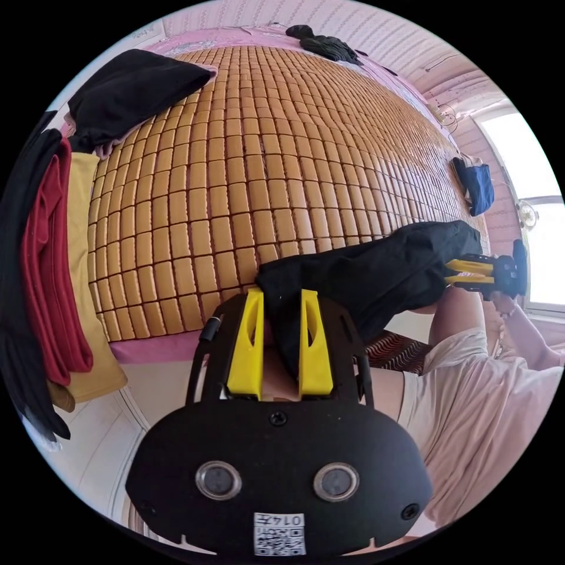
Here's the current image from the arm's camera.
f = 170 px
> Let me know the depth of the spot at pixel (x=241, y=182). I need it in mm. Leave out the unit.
188
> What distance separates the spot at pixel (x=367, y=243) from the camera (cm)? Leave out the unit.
23
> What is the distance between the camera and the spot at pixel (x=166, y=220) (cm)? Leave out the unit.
16
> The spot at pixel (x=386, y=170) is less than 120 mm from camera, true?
no
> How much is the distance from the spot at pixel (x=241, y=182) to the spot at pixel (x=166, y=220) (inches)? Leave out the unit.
4
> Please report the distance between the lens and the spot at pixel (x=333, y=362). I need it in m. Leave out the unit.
0.07
